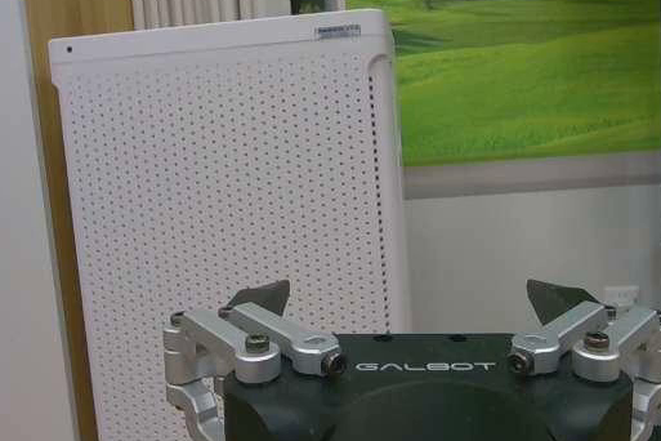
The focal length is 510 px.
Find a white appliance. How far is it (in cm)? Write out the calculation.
Location: (226, 231)
Edge pixels: (78, 261), (402, 230)
Size in pixels = sqrt((402 - 78)**2 + (261 - 230)**2) = 325 px
True size ~ 56.2 cm
Depth = focal length * true size / size in pixels = 510 * 56.2 / 325 = 88.2 cm
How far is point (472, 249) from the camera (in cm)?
132.6
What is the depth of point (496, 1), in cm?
125.8
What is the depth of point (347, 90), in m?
0.792
